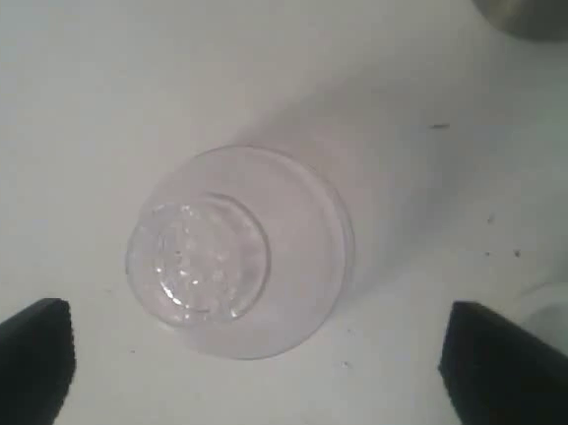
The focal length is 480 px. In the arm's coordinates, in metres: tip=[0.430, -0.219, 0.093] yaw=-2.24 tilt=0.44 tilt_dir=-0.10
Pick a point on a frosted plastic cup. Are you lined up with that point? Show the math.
Frosted plastic cup: pixel (240, 254)
Where the gripper would land: (307, 272)
Gap right in the picture: about -0.030 m
Gap up in the picture: about 0.007 m
Picture right, in the arm's axes = (cos(yaw), sin(yaw)) = (cos(-2.24), sin(-2.24)) = (-0.620, -0.784)
Picture up, in the arm's axes = (-sin(yaw), cos(yaw)) = (0.784, -0.620)
Move = gap right * picture right + gap up * picture up = -0.030 * (-0.620, -0.784) + 0.007 * (0.784, -0.620) = (0.024, 0.019) m
Target = tip + move = (0.430, -0.219) + (0.024, 0.019) = (0.454, -0.200) m
Length of the move = sqrt(0.024^2 + 0.019^2) = 0.031 m
Lined up (within 0.02 m)? 0.031 >= 0.02, so no
